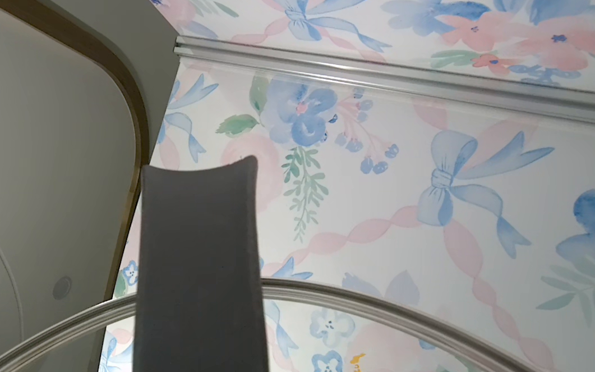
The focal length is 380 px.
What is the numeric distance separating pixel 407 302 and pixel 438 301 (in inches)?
1.77

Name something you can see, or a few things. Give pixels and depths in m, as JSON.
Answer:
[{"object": "handle strip", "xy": [198, 315], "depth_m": 0.082}]

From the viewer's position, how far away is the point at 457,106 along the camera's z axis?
0.702 metres

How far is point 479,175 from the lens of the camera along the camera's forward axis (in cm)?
68.2

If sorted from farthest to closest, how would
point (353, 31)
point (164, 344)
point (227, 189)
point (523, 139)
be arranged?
point (523, 139) > point (353, 31) > point (227, 189) > point (164, 344)

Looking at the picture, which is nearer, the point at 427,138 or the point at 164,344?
the point at 164,344

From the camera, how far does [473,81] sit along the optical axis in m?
0.671

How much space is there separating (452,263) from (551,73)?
27.0 centimetres

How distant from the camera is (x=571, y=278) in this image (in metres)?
0.638

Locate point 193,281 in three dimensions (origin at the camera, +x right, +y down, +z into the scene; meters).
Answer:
(-0.025, 0.022, 0.086)

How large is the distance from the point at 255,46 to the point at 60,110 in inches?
32.14

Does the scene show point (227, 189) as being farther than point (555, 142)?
No

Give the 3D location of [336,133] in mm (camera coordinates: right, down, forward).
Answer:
(61, -83, 738)

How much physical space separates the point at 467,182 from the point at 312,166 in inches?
9.76

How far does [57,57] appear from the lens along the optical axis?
1.112 metres

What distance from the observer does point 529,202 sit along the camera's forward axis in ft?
2.176

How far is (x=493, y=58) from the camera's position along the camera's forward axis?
60.6cm

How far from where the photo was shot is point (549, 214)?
25.82 inches
